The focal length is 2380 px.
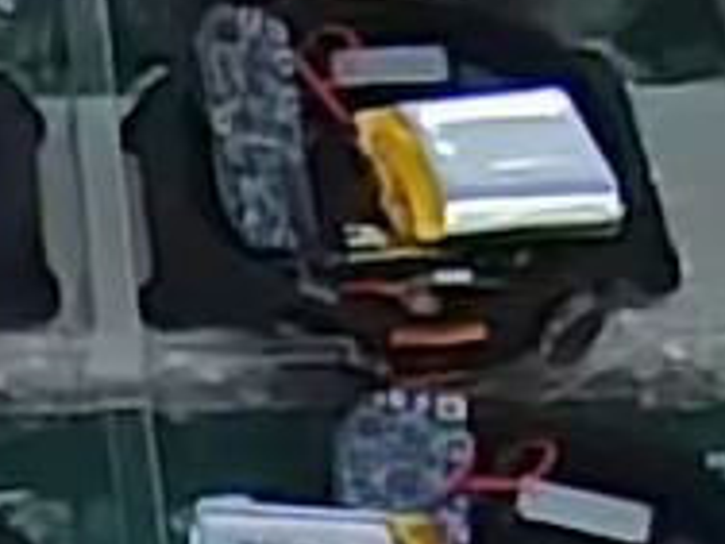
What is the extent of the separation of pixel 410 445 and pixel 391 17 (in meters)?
0.063

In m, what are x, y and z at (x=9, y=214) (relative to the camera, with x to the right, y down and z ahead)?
(-0.036, -0.006, 0.245)

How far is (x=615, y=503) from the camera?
0.732 feet

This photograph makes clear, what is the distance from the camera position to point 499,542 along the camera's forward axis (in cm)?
22.2

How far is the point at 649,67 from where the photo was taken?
0.901ft

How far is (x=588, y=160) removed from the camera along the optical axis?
0.792 feet

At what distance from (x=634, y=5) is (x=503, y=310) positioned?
5.7 centimetres

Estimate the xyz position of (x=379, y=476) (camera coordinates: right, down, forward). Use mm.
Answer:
(2, 19, 217)

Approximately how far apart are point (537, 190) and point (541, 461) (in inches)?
1.18

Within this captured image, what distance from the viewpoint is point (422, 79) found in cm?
26.2

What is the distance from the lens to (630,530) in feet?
0.729

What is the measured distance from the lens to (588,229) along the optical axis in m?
0.240

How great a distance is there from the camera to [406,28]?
26.5 centimetres

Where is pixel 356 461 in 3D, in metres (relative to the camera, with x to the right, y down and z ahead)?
(-0.001, 0.017, 0.219)

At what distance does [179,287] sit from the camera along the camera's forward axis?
24.3cm
